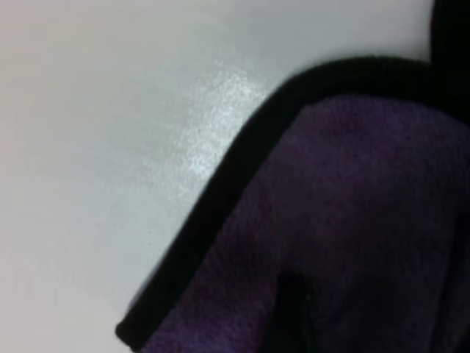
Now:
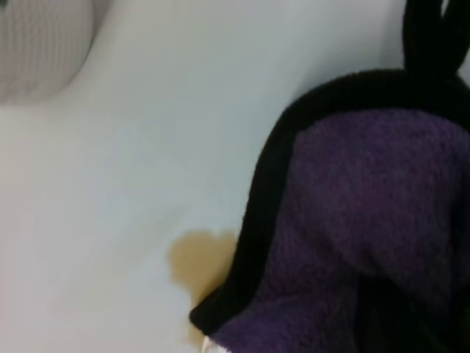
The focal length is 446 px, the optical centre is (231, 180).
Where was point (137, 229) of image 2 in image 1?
out of view
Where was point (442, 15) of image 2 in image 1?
out of view
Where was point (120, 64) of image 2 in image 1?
out of view
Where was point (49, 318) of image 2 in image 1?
out of view
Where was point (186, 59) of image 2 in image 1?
out of view
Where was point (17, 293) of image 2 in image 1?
out of view
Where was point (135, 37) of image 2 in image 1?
out of view
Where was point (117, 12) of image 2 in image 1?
out of view
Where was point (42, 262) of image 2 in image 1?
out of view
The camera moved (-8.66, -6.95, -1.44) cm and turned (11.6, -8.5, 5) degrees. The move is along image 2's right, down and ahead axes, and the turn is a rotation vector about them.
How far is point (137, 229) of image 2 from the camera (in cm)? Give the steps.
In image 1: out of view, so can't triangulate
Depth ≈ 15.1 cm
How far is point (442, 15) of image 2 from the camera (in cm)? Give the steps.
In image 1: out of view, so can't triangulate
Depth ≈ 12.0 cm
